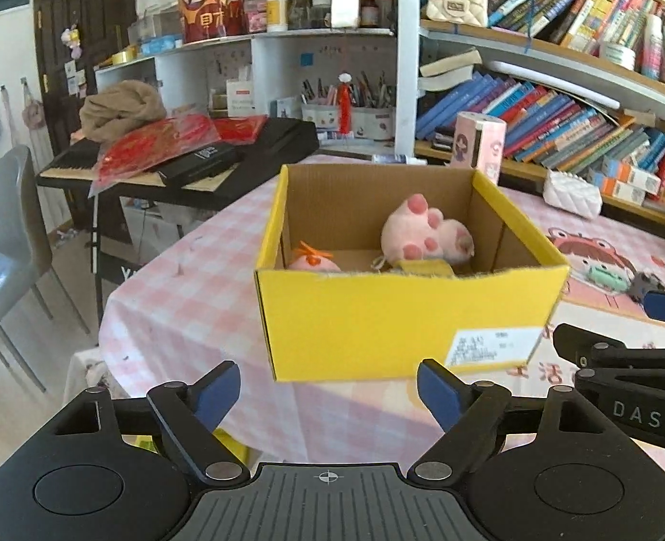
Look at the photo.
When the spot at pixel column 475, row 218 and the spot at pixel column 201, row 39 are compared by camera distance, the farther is the spot at pixel column 201, row 39.
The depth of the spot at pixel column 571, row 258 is four hundred fifty-seven millimetres.
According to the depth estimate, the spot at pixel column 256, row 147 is seven hundred eighteen millimetres from the camera.
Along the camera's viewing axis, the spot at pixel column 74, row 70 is one thousand three hundred fifty-eight millimetres out.
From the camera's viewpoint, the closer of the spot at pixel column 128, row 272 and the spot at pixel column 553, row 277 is the spot at pixel column 553, row 277.
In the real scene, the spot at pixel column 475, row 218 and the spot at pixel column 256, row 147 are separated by four hundred ninety-eight millimetres, point to point.
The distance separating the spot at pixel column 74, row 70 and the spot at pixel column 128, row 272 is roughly one thousand three hundred fifty-six millimetres.
